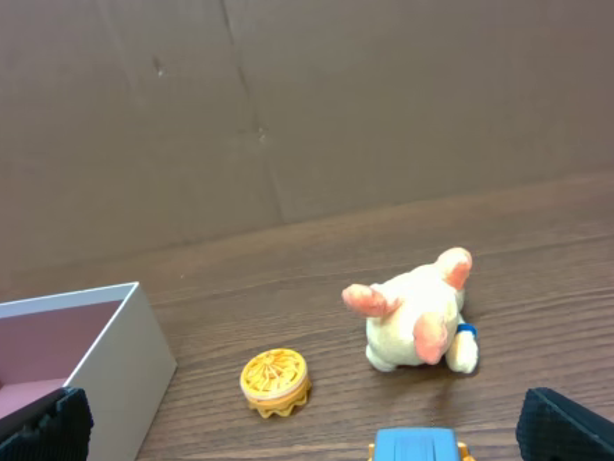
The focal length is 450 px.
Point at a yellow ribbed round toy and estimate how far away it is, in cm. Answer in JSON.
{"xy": [276, 383], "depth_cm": 33.2}
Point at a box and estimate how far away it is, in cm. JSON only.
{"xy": [10, 350], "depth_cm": 42.6}
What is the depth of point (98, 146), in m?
0.61
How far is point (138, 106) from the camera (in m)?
0.58
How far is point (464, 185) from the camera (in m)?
0.60
